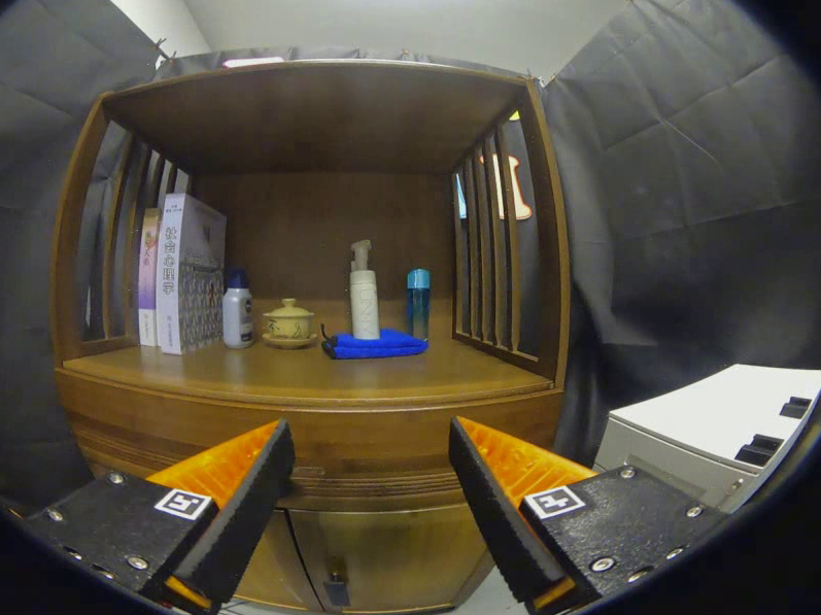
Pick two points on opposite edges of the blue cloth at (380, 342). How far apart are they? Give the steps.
True size: about 14.4 cm
Edge pixels: (322, 347), (423, 340)
Apparent size = sqrt((423 - 322)^2 + (347 - 340)^2) = 101 px
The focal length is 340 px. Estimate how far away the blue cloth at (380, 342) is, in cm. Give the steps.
Depth = focal length * true size / apparent size = 340 * 14.4 / 101 = 48.5 cm
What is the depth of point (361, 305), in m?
0.544
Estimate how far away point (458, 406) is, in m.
0.270
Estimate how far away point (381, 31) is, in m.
1.578
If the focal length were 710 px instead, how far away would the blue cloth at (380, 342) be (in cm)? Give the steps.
Depth = focal length * true size / apparent size = 710 * 14.4 / 101 = 101.2 cm
